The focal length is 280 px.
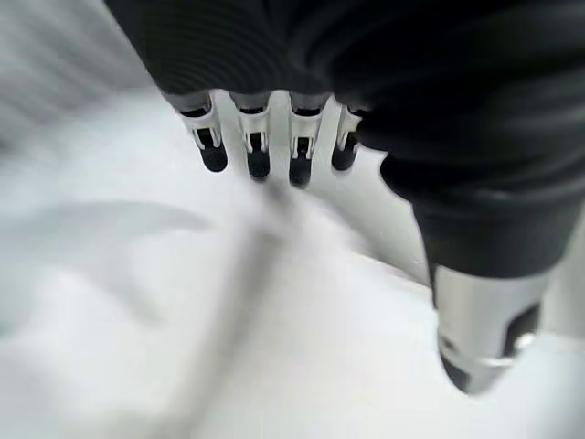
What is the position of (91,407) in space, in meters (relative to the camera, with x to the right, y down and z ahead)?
(-0.156, 0.129, 0.215)

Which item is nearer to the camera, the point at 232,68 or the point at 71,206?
the point at 232,68

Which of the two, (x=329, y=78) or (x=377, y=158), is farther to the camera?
(x=377, y=158)

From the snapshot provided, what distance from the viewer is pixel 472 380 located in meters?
0.09

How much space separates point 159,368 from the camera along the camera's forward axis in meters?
0.24

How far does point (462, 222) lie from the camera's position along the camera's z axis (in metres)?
0.06

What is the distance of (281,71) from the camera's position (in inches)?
2.87

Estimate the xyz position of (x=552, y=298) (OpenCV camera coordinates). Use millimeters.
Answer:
(251, 62, 283)

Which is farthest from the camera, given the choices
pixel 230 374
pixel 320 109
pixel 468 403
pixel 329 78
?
pixel 230 374

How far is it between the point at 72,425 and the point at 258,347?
14.4 cm

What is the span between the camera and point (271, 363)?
0.26 metres

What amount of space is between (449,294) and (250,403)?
235 mm

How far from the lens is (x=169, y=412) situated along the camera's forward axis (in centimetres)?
24.0

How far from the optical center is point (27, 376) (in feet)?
0.66

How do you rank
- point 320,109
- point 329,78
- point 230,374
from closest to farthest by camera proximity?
point 329,78, point 320,109, point 230,374

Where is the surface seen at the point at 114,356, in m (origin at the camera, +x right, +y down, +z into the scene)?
(-0.143, 0.093, 0.224)

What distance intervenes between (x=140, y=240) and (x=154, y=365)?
0.10 metres

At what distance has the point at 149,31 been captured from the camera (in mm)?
68

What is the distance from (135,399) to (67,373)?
0.05 m

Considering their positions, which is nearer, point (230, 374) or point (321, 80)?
point (321, 80)

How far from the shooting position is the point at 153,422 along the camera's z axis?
23.4 cm

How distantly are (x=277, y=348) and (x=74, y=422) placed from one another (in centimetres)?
15.8

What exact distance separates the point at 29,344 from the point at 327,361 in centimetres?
22.2
